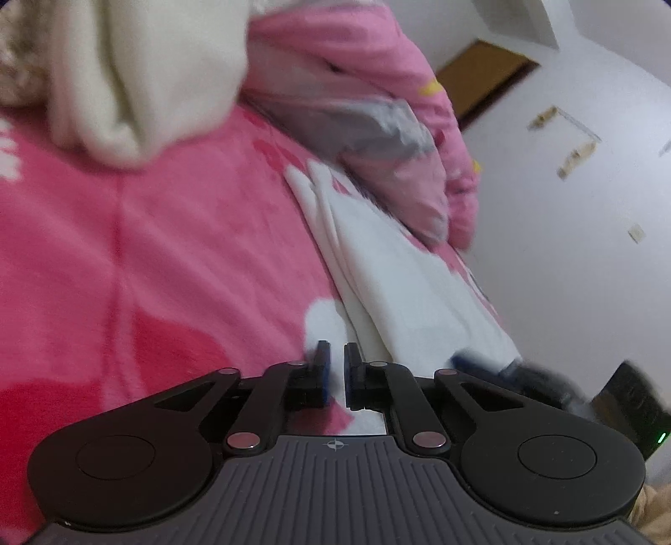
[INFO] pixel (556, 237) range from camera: 1.448 m
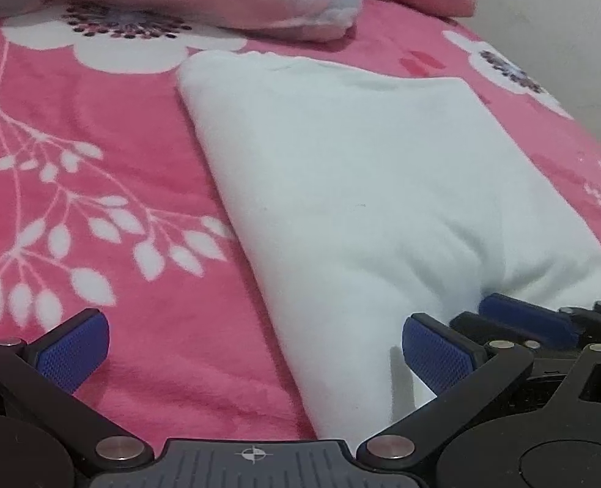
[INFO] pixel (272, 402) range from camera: 0.159 m
